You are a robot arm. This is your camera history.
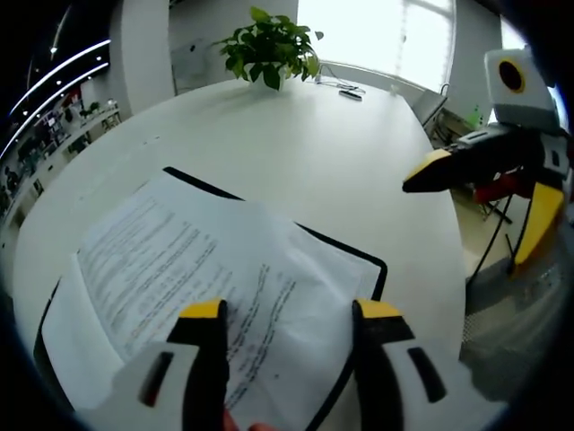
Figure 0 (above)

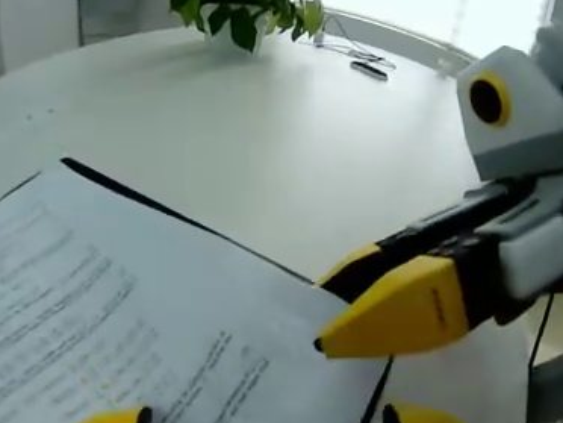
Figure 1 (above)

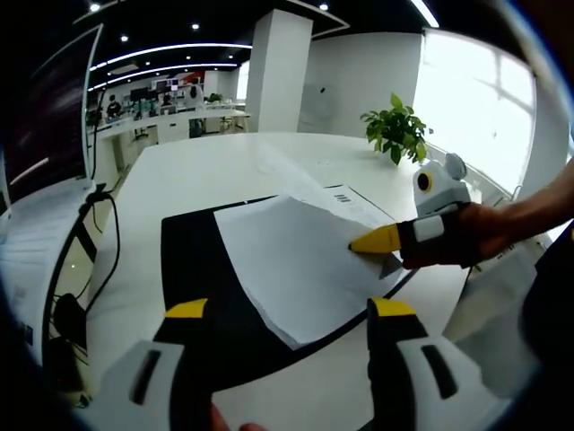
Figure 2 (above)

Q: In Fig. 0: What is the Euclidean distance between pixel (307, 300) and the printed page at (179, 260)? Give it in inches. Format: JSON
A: {"result_in": 4.3}
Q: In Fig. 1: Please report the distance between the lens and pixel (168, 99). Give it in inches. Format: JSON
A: {"result_in": 15.7}
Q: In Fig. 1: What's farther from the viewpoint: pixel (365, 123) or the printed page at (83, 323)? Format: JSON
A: {"result": "pixel (365, 123)"}
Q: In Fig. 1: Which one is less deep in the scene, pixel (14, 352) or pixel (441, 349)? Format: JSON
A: {"result": "pixel (14, 352)"}
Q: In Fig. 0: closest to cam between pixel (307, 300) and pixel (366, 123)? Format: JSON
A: {"result": "pixel (307, 300)"}
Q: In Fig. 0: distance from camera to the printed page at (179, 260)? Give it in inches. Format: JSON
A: {"result_in": 5.4}
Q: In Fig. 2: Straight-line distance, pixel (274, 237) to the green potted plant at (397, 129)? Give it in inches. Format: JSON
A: {"result_in": 33.8}
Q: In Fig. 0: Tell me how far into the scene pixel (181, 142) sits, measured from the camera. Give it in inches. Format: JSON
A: {"result_in": 12.0}
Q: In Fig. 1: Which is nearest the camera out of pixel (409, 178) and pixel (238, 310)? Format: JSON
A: {"result": "pixel (238, 310)"}
